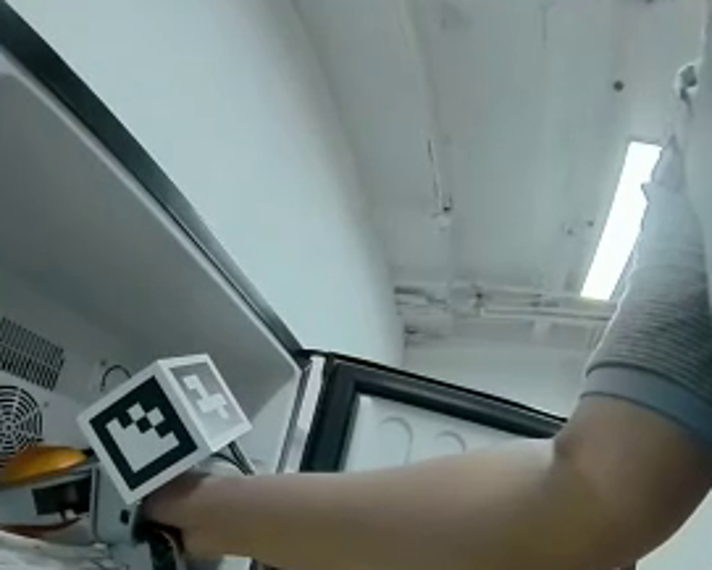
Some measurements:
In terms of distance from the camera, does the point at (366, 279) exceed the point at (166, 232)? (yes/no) Yes
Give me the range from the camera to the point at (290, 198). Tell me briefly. Roughly 1.72 metres.
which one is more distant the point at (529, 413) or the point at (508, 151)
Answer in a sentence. The point at (508, 151) lies farther out.
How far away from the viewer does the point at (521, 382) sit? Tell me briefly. About 3.63 metres.
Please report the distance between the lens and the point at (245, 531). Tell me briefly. Estimated at 0.19 metres.
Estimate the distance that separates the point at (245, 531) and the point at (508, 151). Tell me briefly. 2.66 metres or so.
